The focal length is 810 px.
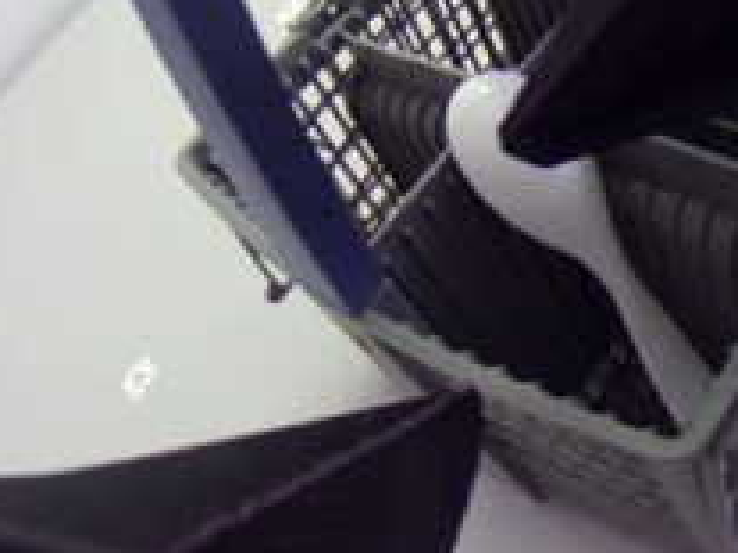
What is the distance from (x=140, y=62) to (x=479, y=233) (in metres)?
0.396

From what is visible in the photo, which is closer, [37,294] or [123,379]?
[123,379]

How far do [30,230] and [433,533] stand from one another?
1.417ft

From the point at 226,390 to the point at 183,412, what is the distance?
0.073 ft

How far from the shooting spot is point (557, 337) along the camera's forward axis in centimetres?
22.1

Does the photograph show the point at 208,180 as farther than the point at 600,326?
No

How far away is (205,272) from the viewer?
0.364m

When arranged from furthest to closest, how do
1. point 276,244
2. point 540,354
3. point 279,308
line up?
point 279,308 → point 540,354 → point 276,244

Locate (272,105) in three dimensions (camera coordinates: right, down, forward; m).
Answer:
(-0.015, -0.025, 0.118)

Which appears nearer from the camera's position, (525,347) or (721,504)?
(721,504)

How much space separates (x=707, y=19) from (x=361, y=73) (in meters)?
0.131

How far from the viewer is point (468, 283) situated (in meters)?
0.192

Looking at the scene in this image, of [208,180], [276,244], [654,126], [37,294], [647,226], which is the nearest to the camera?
[654,126]

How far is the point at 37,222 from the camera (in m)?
0.464

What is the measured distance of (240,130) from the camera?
11.6cm

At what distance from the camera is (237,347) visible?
329mm

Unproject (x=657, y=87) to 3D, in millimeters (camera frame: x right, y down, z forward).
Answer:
(43, -29, 114)

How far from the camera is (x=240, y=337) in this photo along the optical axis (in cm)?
33.2

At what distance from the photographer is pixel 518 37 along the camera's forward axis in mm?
245

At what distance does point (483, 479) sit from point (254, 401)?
0.102 meters

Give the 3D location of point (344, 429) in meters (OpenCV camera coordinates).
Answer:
(-0.003, 0.016, 0.083)

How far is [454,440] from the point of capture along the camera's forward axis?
3.97 inches

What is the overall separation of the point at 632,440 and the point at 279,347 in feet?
0.709
